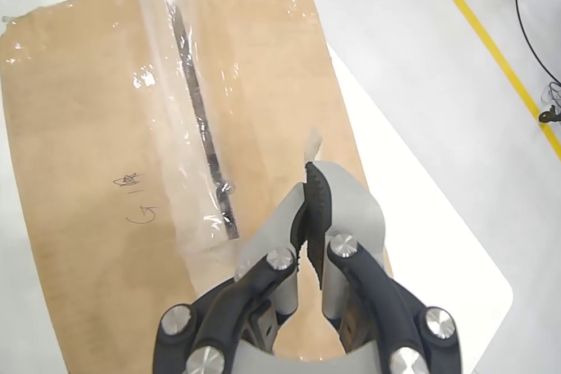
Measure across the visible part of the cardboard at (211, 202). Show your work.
True span ≈ 23.6 cm
Opposite edges: (32, 249), (360, 163)
Span in the image = √((360 − 32)² + (249 − 163)²) = 339 px
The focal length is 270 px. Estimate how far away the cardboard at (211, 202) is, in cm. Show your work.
Distance from the camera = focal length × true span ÷ span in the image = 270 × 23.6 ÷ 339 = 18.8 cm
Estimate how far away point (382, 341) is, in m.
0.062
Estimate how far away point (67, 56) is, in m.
0.175
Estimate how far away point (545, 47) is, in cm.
178.9
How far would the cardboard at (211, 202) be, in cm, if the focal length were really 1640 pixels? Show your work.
Distance from the camera = focal length × true span ÷ span in the image = 1640 × 23.6 ÷ 339 = 114.2 cm
